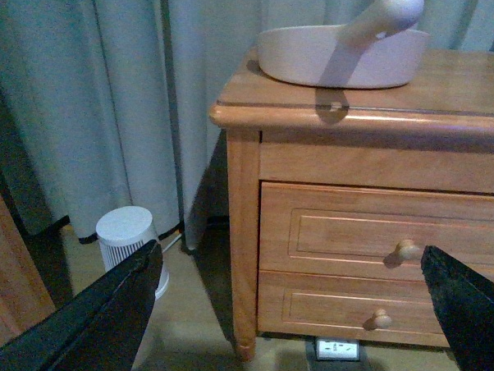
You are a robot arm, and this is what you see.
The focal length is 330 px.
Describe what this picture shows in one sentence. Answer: A wooden piece of furniture with drawers has a round white object on top, with a bluish-grey curtain and a small white ribbed cylinder on the floor to its left.
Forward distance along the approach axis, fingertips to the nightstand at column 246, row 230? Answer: 9.6in
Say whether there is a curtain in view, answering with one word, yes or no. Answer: Yes
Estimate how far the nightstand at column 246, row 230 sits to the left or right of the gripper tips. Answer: 1.1in to the left
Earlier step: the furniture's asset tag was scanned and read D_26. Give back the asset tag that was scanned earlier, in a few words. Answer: D_26
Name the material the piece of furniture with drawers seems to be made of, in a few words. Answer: Brown wood
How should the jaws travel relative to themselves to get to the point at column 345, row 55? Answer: 3.1in to the right; 0.7in up; 11.3in forward
